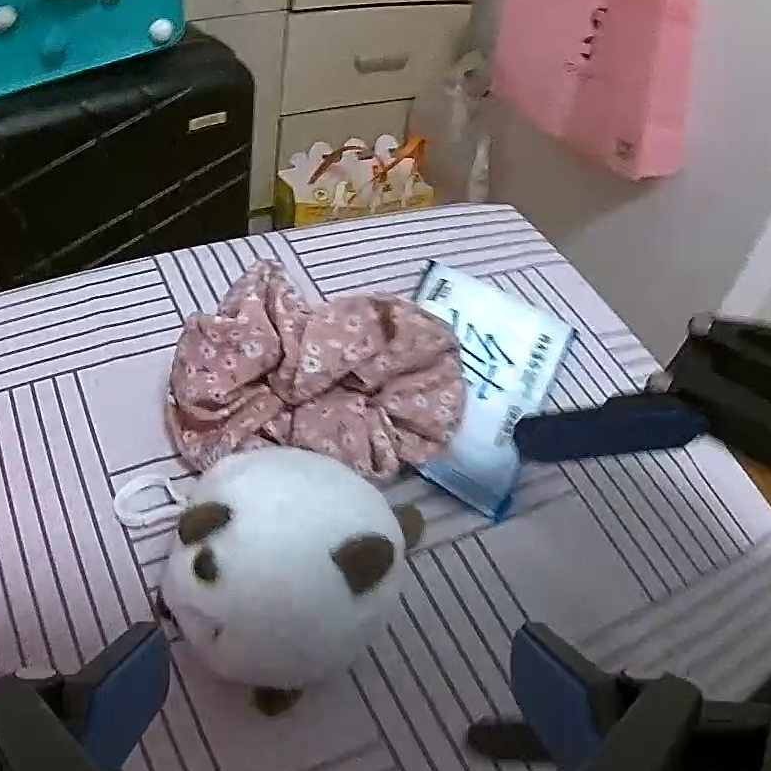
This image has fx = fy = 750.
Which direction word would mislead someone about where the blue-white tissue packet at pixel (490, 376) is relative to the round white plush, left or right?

Left.

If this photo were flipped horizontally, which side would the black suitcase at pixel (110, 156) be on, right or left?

Right.

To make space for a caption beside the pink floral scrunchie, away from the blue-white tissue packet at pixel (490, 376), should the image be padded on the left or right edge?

Left.

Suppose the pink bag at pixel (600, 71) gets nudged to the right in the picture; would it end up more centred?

No.

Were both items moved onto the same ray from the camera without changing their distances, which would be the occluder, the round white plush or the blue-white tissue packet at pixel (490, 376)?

The round white plush.

